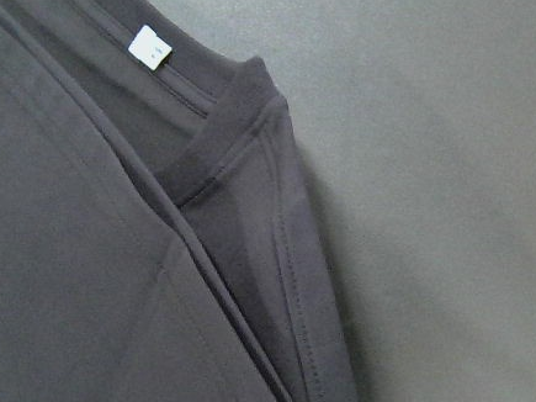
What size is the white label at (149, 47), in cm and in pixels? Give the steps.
Real size: about 1.3 cm
Edge pixels: (138, 60), (158, 37)
Apparent size = sqrt((158 - 138)^2 + (60 - 37)^2) = 30 px
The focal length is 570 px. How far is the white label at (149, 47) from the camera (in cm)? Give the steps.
Distance from the camera = focal length * real size / apparent size = 570 * 1.3 / 30 = 24.7 cm
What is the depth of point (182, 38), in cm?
24.5
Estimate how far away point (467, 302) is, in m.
0.222
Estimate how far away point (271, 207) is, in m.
0.225
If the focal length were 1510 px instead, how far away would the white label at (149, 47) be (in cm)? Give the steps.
Distance from the camera = focal length * real size / apparent size = 1510 * 1.3 / 30 = 65.4 cm
